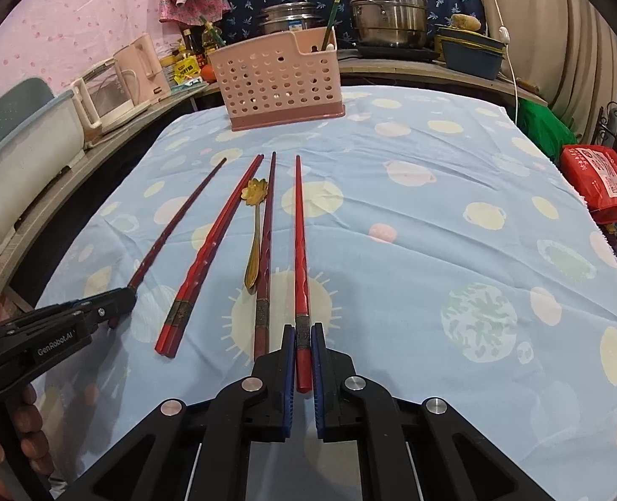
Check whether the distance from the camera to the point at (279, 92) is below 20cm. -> no
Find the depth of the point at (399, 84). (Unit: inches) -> 24.5in
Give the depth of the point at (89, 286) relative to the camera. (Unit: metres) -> 0.197m
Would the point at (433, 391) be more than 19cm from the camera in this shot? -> no
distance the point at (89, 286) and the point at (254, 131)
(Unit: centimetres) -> 30.8cm
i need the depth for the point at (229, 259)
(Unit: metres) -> 0.185m
